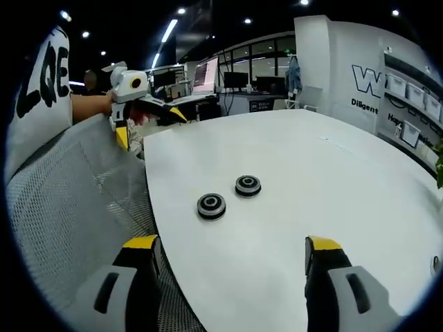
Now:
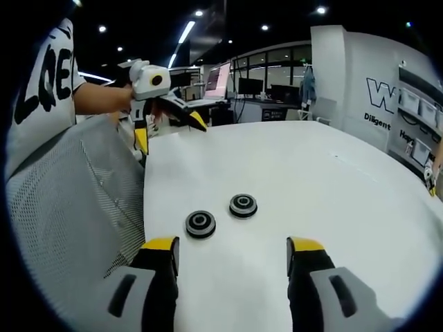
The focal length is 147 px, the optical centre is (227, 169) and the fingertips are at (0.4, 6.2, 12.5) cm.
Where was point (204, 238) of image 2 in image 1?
[216, 218]
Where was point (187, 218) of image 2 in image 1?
[199, 200]
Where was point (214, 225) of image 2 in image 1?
[224, 206]
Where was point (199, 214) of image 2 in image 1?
[209, 196]
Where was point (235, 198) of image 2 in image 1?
[240, 179]
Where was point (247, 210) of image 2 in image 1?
[252, 189]
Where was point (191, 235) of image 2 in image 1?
[203, 216]
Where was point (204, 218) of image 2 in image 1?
[215, 200]
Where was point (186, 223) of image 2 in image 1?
[198, 205]
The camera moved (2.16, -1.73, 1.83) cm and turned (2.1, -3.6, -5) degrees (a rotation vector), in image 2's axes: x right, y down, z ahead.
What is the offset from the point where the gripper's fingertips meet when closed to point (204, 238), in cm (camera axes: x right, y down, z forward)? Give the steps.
Same point in image 1: (216, 218)
Lens distortion: small
Without the rotation = (216, 218) rotated by (-2.1, 3.6, 5) degrees = (221, 223)
Disparity in x = 221 − 204 = 17 px
Pixels from centre = 221 − 227 = -6 px
Depth = (focal length × move right − pixels from centre × move ahead) / disparity = (147 × 2.16 − (-6) × 1.83) / 17 = (317.52 − (-10.98)) / 17 = 328.5 / 17 = 19.3 cm
Right of the camera ≈ -3.3 cm
Down from the camera ≈ 9.8 cm
Offset = (right, down, depth) − fingertips = (-3.3, 9.8, 19.3) − (0.4, 6.2, 12.5) = (-3.7, 3.6, 6.8) cm
Would closing now pinch that exact spot? no
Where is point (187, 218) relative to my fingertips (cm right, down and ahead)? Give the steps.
Same point in image 1: (199, 200)
Lens distortion: too large to triangulate
Depth ≈ 19.9 cm
Right of the camera ≈ -5.8 cm
Down from the camera ≈ 7.1 cm
Offset = (right, down, depth) − fingertips = (-5.8, 7.1, 19.9) − (0.4, 6.2, 12.5) = (-6.2, 0.9, 7.4) cm
Would closing now pinch that exact spot? no
